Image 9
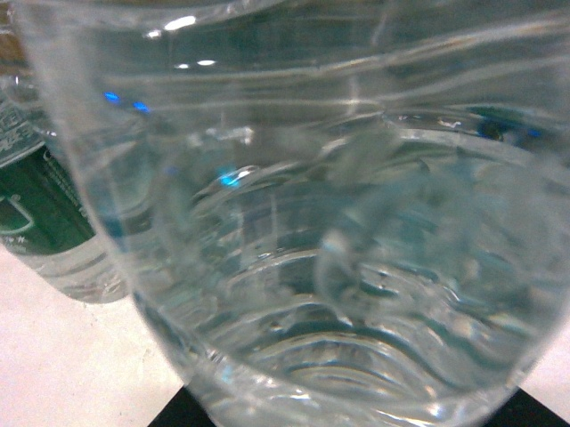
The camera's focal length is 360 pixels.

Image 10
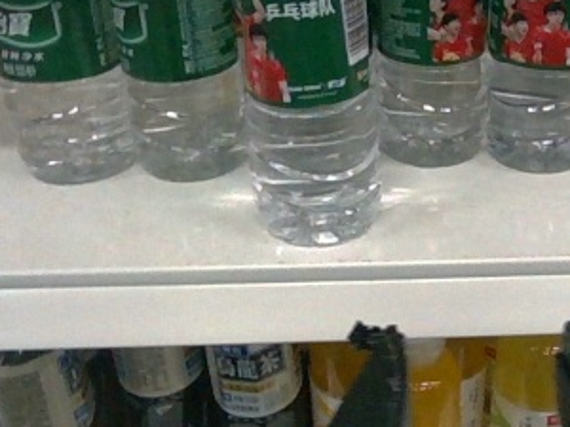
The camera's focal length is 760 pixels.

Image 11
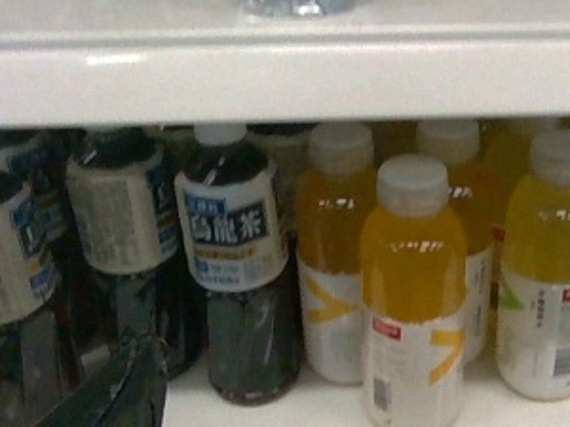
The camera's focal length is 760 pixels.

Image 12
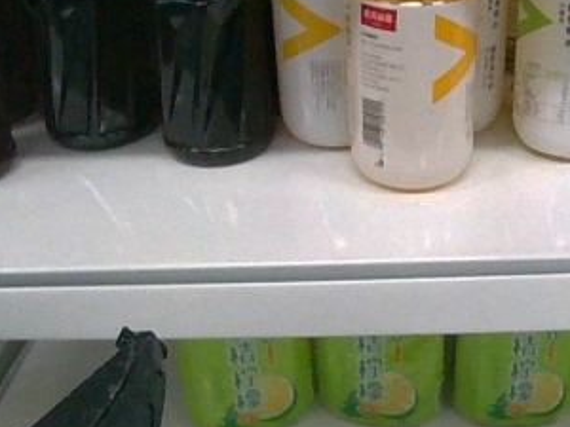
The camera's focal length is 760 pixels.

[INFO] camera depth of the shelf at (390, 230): 354 mm
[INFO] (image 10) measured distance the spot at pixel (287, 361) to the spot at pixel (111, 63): 233 mm
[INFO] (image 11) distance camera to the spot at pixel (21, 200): 460 mm
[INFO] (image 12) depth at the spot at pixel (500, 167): 396 mm
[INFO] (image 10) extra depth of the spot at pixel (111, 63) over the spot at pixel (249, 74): 81 mm
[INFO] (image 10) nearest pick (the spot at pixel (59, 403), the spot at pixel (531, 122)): the spot at pixel (531, 122)
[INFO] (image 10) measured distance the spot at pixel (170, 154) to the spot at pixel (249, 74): 107 mm
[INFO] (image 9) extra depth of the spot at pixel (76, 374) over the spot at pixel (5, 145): 64 mm
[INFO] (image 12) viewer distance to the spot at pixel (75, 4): 412 mm
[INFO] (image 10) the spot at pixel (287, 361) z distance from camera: 526 mm
